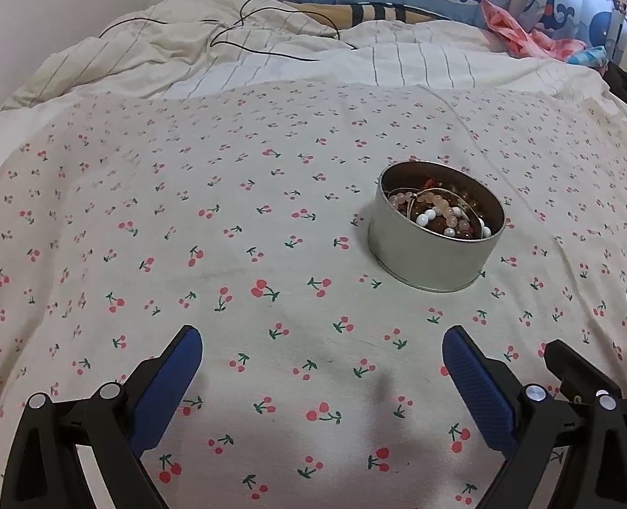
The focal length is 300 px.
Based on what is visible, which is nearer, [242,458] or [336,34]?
[242,458]

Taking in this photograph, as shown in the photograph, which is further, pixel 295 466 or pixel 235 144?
pixel 235 144

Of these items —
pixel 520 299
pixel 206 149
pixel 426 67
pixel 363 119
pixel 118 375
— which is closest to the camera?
pixel 118 375

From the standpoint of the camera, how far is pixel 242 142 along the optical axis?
309 mm

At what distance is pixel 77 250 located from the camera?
0.220m

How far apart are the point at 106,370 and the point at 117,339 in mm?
25

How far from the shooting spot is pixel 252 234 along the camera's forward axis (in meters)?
0.223

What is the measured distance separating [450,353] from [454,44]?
90.4 cm

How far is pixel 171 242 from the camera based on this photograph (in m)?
0.224

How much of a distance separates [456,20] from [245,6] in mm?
723

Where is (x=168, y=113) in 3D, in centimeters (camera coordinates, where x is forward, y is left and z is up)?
(41.9, 24.5, 23.3)

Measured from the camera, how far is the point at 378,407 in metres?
0.146

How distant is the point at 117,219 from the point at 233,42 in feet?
1.926

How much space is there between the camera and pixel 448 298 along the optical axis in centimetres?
18.7

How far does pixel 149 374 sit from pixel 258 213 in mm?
175

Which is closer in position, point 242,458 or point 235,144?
point 242,458

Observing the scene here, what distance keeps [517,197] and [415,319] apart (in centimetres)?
18.4

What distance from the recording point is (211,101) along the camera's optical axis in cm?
42.8

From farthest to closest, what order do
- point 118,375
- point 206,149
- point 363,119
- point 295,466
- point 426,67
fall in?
point 426,67
point 363,119
point 206,149
point 118,375
point 295,466

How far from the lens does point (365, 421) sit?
0.141 meters

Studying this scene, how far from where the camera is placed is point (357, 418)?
14.3 cm

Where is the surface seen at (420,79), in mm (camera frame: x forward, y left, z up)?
(493, -212, 345)

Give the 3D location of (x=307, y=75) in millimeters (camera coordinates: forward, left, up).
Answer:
(471, 12, 323)
